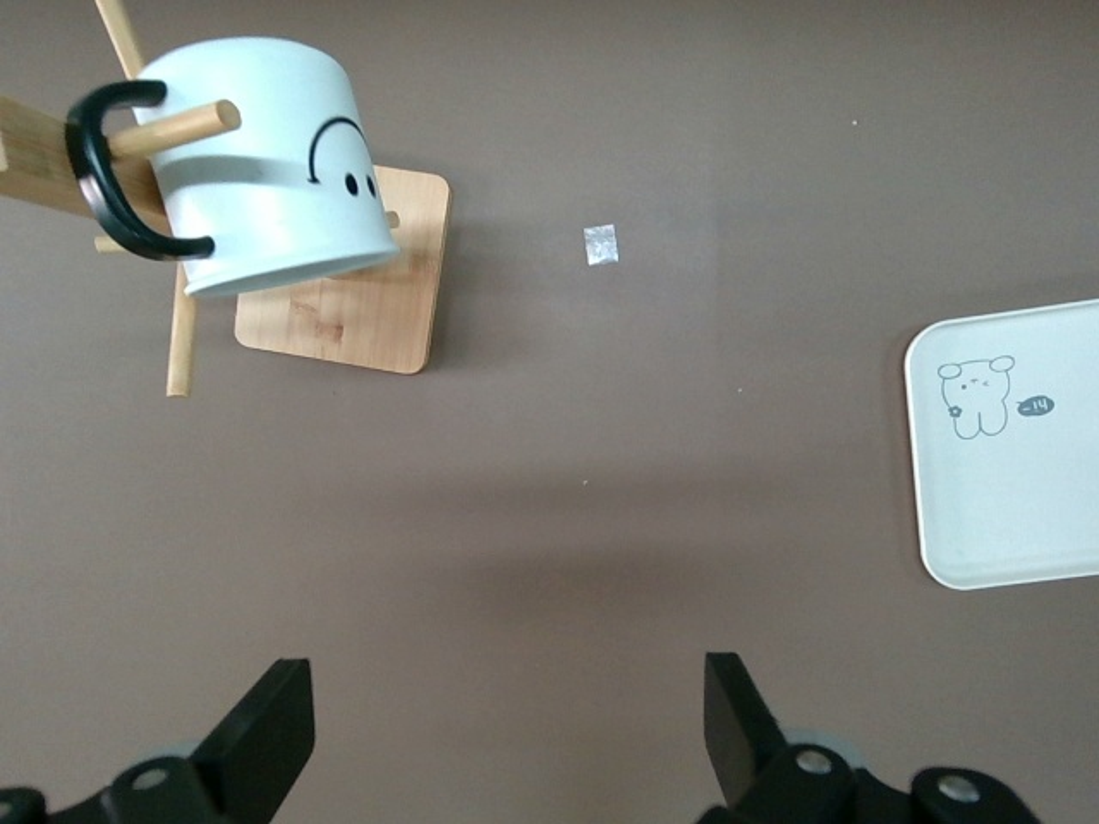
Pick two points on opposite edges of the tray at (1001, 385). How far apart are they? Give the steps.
True size ≈ 21.7 cm
Edges: (999, 315), (1022, 582)
Size in the image = √((1022 - 999)² + (582 - 315)²) = 268 px
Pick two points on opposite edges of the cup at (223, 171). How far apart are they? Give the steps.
True size ≈ 10.4 cm
Edges: (93, 209), (362, 131)
Size in the image = √((362 - 93)² + (209 - 131)²) = 280 px
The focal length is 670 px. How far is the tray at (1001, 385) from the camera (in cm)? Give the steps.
Depth = focal length · true size / size in the image = 670 · 21.7 / 268 = 54.2 cm
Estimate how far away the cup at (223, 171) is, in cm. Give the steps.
Depth = focal length · true size / size in the image = 670 · 10.4 / 280 = 24.9 cm
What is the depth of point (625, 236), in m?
0.528
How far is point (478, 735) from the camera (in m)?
0.575
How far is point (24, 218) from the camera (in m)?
0.553
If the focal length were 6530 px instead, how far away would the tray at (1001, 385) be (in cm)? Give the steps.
Depth = focal length · true size / size in the image = 6530 · 21.7 / 268 = 528.7 cm
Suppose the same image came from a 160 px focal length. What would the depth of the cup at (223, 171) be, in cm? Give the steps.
Depth = focal length · true size / size in the image = 160 · 10.4 / 280 = 5.9 cm
